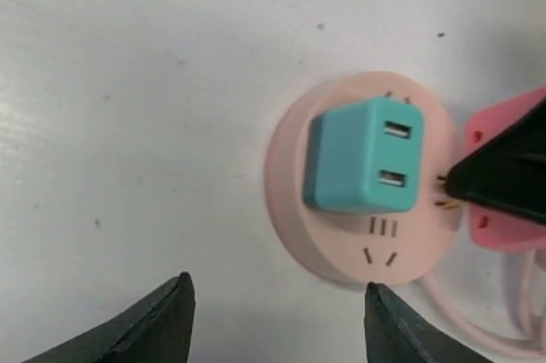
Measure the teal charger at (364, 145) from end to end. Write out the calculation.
Actual span: about 4.2 cm
Edges: (358, 213), (369, 99)
Span in pixels = sqrt((369 - 358)^2 + (213 - 99)^2) = 115 px
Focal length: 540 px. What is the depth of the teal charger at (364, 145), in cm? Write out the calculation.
Distance = focal length * actual span / span in pixels = 540 * 4.2 / 115 = 19.7 cm
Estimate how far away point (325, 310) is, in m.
0.266
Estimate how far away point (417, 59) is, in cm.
29.5
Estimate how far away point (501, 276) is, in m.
0.326
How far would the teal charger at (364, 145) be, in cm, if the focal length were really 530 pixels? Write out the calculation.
Distance = focal length * actual span / span in pixels = 530 * 4.2 / 115 = 19.4 cm
